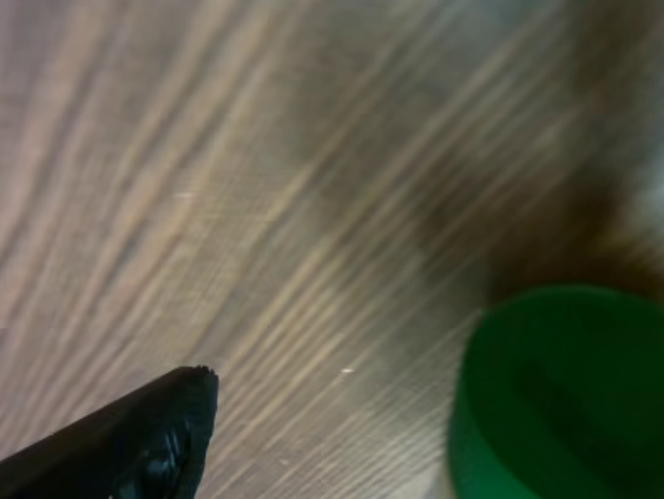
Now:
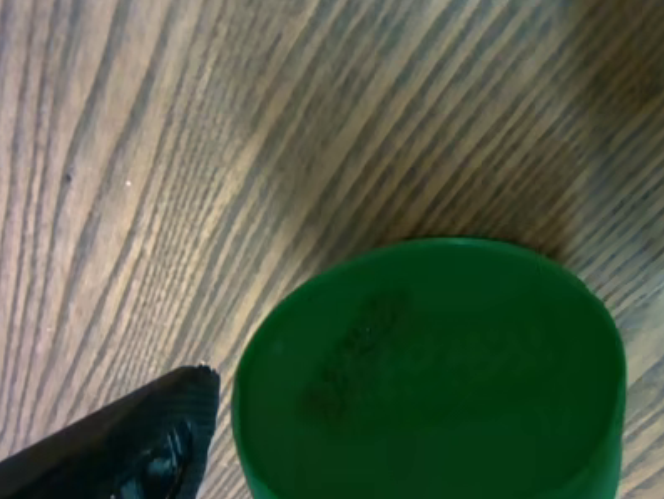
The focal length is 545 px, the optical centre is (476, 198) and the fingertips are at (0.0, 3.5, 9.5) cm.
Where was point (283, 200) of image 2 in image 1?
[323, 220]
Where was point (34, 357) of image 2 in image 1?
[54, 346]
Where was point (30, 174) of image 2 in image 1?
[94, 180]
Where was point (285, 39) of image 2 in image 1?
[347, 91]
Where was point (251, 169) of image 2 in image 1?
[300, 192]
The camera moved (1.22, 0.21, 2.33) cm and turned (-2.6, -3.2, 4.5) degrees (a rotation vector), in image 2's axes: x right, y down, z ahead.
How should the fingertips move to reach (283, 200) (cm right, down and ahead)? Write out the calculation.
In image 1: (323, 220)
Lens distortion: small
With the camera's turn undone = (323, 220) rotated by (2.6, 3.2, -4.5) degrees = (357, 206)
Parallax in x = 357 - 283 = 74 px
Pixels from centre = 357 - 476 = -119 px
Depth = (focal length * move right - pixels from centre * move ahead) / parallax = (545 * 1.22 - (-119) * 2.33) / 74 = (664.9 - (-277.27)) / 74 = 942.17 / 74 = 12.7 cm
Right of the camera = (x - centre x) * depth / focal length = (283 - 476) * 12.7 / 545 = -4.5 cm
Down from the camera = (y - centre y) * depth / focal length = (200 - 198) * 12.7 / 545 = 0.0 cm
Offset = (right, down, depth) - fingertips = (-4.5, 0.0, 12.7) - (0.0, 3.5, 9.5) = (-4.5, -3.5, 3.2) cm
Between the fingers? no
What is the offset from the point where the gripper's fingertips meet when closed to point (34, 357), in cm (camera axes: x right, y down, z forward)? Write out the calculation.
In image 1: (54, 346)
Lens distortion: small
With the camera's turn undone = (54, 346) rotated by (2.6, 3.2, -4.5) degrees = (116, 344)
Parallax in x = 116 - 34 = 82 px
Pixels from centre = 116 - 476 = -360 px
Depth = (focal length * move right - pixels from centre * move ahead) / parallax = (545 * 1.22 - (-360) * 2.33) / 82 = (664.9 - (-838.8)) / 82 = 1503.7 / 82 = 18.3 cm
Right of the camera: about -15.1 cm
Down from the camera: about 5.4 cm
Offset = (right, down, depth) - fingertips = (-15.1, 5.4, 18.3) - (0.0, 3.5, 9.5) = (-15.1, 1.9, 8.8) cm
Between the fingers? no
